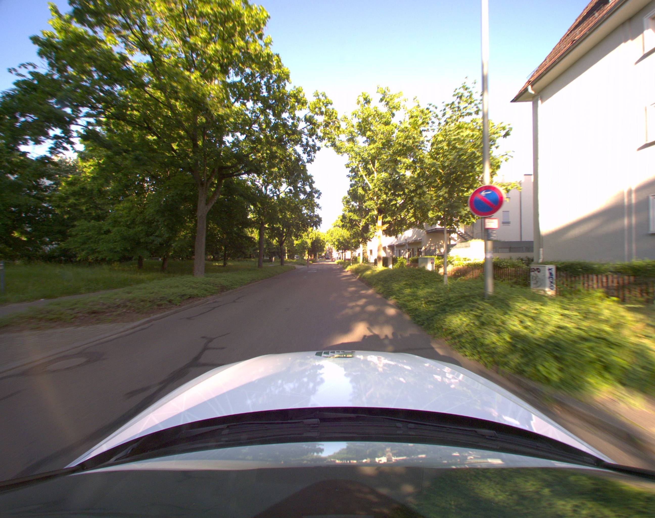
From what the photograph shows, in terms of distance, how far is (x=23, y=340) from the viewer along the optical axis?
184 inches

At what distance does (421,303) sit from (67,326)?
326 inches

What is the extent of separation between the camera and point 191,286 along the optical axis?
982 centimetres

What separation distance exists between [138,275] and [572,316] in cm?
1860

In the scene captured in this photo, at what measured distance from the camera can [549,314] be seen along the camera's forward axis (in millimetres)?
3831

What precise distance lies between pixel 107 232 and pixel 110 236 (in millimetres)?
2579

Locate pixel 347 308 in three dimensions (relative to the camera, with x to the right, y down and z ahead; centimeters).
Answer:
(47, 151, 731)

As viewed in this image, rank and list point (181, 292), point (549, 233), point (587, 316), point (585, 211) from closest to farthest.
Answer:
point (587, 316), point (181, 292), point (585, 211), point (549, 233)

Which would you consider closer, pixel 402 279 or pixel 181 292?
pixel 181 292

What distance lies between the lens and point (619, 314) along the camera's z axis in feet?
11.7

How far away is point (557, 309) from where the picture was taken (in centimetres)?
397

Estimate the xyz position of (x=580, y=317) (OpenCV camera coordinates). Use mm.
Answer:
(3706, 873, 3652)

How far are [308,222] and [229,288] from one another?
19.4 meters

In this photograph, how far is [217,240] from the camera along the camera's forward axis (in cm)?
2894

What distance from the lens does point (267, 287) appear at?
44.3 feet

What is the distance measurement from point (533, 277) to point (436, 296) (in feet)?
18.4

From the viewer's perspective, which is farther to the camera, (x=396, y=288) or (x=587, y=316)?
(x=396, y=288)

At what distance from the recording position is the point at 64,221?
20267 millimetres

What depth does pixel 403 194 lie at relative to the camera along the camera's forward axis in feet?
28.1

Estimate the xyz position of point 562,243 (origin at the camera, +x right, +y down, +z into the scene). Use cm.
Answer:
(1096, -66, 1164)

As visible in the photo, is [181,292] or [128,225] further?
[128,225]

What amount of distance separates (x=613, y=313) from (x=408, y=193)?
5972 millimetres

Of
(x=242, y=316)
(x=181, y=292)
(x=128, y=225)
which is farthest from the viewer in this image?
(x=128, y=225)
